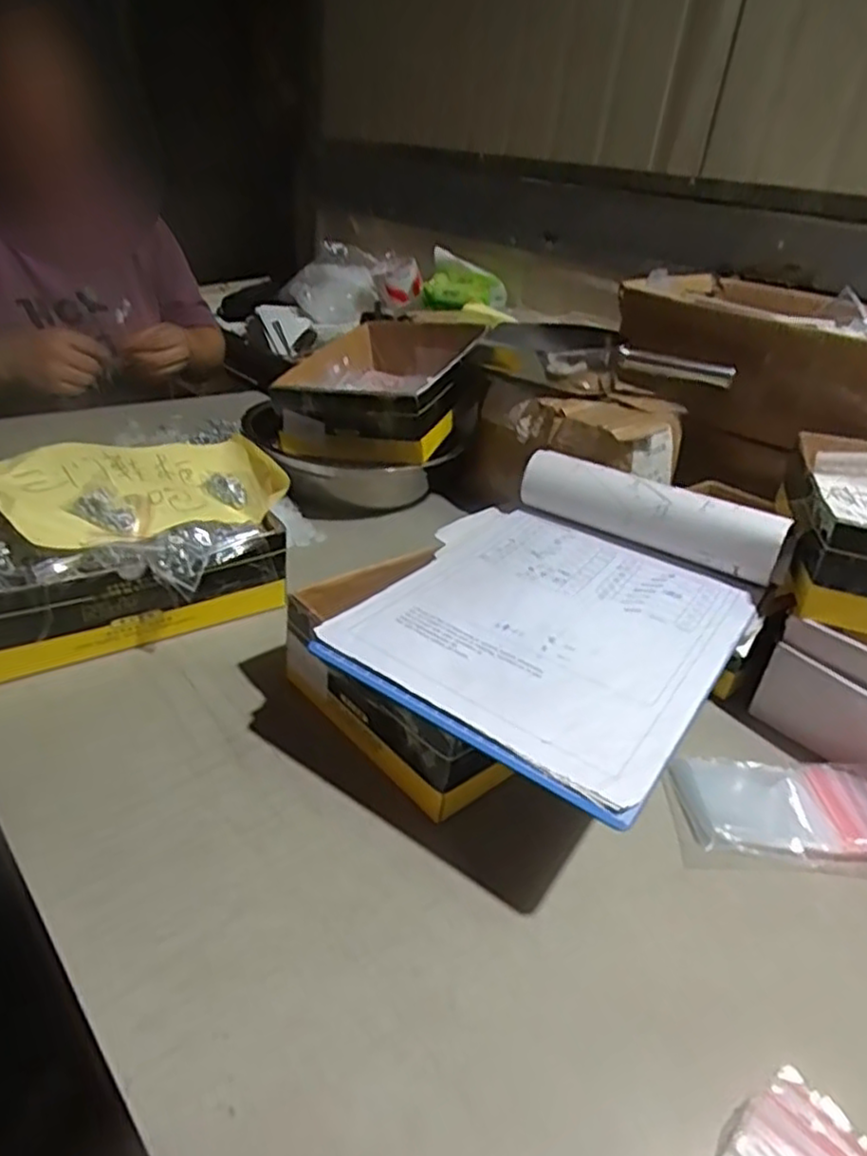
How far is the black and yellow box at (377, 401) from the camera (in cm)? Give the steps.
Endpoints: (269, 391), (458, 391)
Real size: about 21.7 cm
Apparent size = 458 - 269 = 189 px
Focal length: about 710 px
Depth = focal length * real size / apparent size = 710 * 21.7 / 189 = 81.5 cm
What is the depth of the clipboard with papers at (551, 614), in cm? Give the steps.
Endpoints: (321, 622), (643, 805)
Real size: about 25.2 cm
Apparent size = sqrt((643 - 321)^2 + (805 - 622)^2) = 370 px
Depth = focal length * real size / apparent size = 710 * 25.2 / 370 = 48.4 cm
